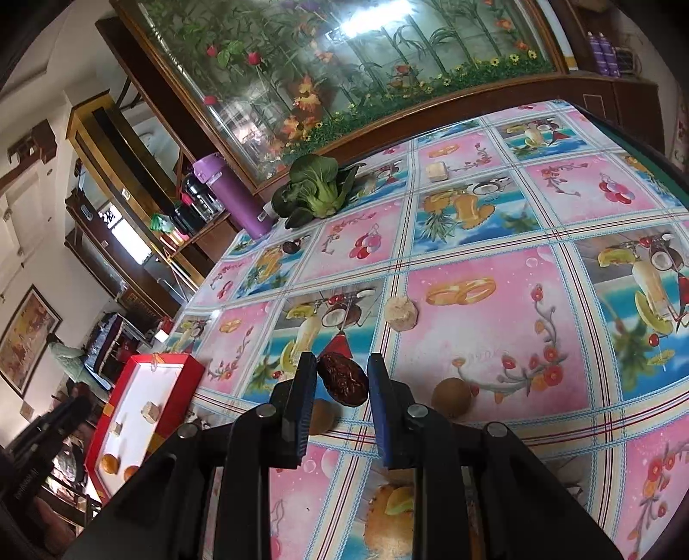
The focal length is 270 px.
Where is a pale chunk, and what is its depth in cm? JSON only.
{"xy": [401, 315], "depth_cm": 17.9}
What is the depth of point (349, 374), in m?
0.113
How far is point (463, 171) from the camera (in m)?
0.299
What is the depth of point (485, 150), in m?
0.306
